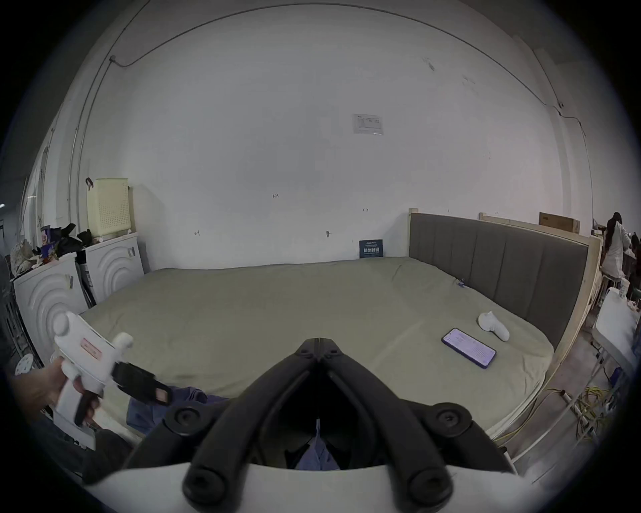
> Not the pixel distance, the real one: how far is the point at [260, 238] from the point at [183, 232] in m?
0.65
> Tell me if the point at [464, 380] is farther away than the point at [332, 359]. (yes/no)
yes
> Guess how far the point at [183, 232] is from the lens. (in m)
1.22
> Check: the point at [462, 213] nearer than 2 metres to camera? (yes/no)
yes
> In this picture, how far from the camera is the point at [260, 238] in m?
1.27
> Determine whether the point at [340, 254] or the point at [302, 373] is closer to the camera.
point at [302, 373]
